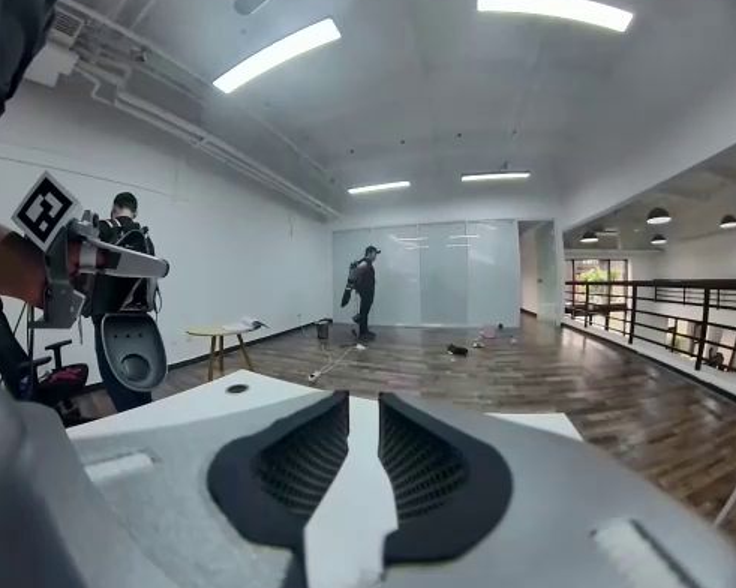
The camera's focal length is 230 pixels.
Input: Tell me how far into the scene the point at (x=192, y=318) sits, measured from the camera. Measure in cm. Just the number.
Output: 238
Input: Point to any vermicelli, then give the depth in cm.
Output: no vermicelli visible
Input: Range to the point at (x=296, y=306) (cm)? Just the number.
Output: 428
